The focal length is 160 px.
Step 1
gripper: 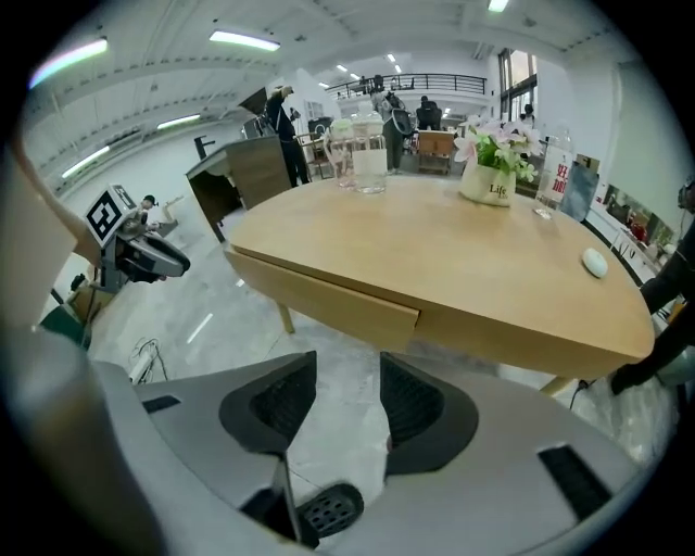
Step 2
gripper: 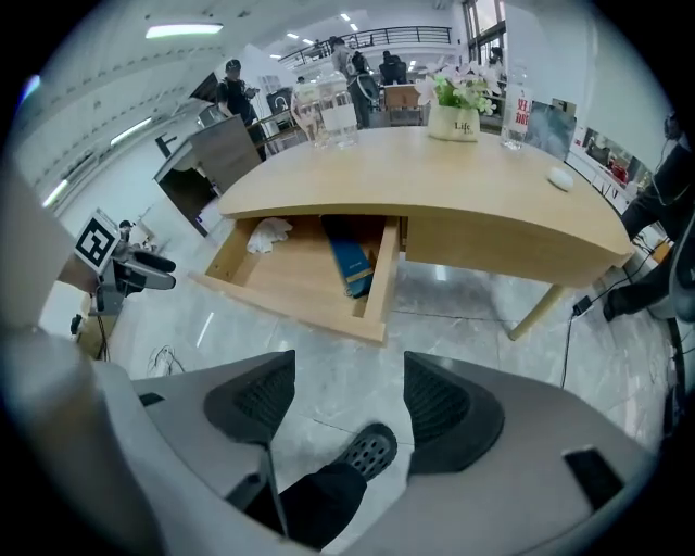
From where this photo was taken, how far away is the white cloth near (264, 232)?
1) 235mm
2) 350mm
2)
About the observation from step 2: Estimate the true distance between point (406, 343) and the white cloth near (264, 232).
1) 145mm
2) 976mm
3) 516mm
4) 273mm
3)
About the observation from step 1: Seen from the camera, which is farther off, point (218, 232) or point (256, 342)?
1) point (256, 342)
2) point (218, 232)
2)
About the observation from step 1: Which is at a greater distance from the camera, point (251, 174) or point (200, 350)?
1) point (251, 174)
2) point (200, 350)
1)
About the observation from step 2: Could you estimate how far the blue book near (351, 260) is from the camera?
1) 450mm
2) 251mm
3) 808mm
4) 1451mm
2)
